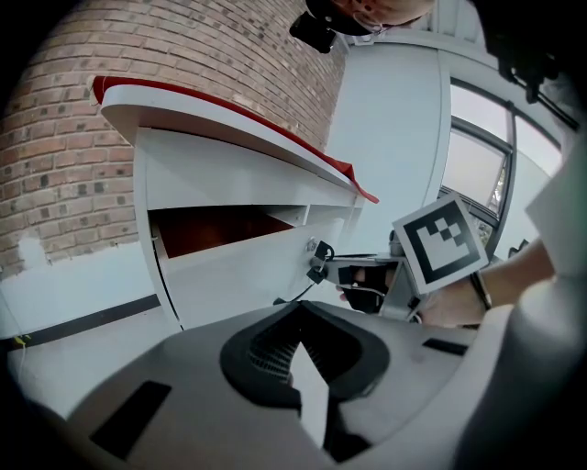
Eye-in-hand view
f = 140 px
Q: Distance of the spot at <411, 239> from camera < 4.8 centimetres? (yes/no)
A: No.
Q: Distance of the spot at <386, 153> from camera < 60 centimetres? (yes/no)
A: No.
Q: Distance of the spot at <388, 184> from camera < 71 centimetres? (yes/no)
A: No.
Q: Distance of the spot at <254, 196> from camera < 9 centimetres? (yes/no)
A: No.
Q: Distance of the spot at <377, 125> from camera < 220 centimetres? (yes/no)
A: Yes.
